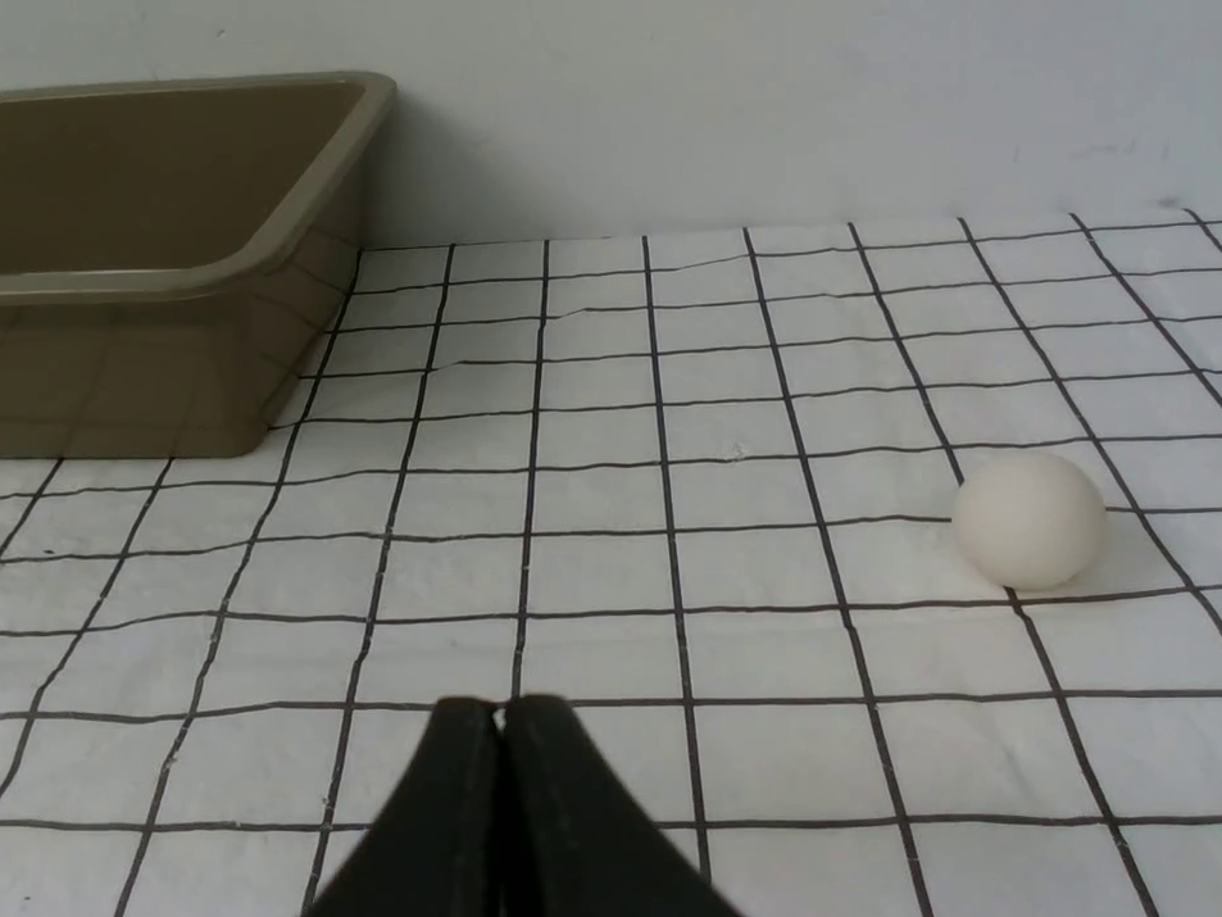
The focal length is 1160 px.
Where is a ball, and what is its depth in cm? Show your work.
Location: (1027, 521)
Edge pixels: (1029, 452), (1029, 589)
Span in the image = 589 − 452 = 137 px
True span ≈ 4.0 cm
Depth = focal length × true span ÷ span in the image = 1160 × 4.0 ÷ 137 = 33.9 cm
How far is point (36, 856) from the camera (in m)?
0.31
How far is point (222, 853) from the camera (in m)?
0.30
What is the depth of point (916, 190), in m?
0.56
